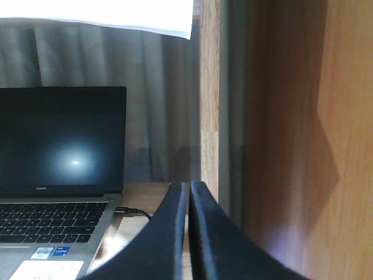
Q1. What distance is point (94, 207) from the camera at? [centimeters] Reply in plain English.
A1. The camera is separated from point (94, 207) by 49.4 cm.

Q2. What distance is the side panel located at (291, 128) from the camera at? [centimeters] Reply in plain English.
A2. The camera is separated from the side panel located at (291, 128) by 47.2 cm.

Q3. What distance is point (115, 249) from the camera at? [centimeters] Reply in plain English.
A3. The camera is separated from point (115, 249) by 41.1 cm.

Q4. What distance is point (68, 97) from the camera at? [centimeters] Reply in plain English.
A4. The camera is separated from point (68, 97) by 57.5 cm.

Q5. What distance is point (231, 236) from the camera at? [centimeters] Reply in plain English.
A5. The camera is separated from point (231, 236) by 7.8 cm.

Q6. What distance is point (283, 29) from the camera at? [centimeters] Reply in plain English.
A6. The camera is separated from point (283, 29) by 48.8 cm.

